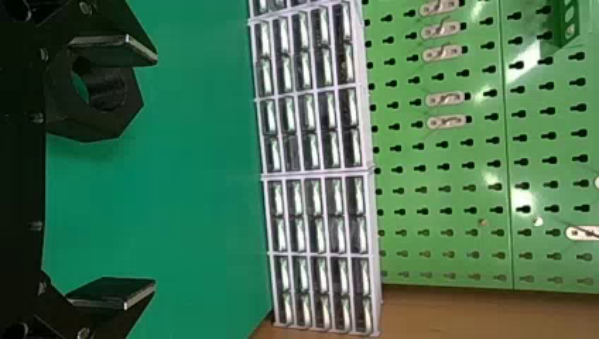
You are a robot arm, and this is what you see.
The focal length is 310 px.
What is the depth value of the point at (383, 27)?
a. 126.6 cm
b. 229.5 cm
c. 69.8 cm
c.

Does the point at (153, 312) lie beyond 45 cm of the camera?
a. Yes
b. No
b.

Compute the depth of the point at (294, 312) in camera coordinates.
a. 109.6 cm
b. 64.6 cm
b.

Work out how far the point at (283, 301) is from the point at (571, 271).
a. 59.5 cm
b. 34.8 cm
a.

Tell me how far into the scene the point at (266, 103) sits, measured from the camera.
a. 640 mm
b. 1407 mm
a.

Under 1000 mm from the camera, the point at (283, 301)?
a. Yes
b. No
a.

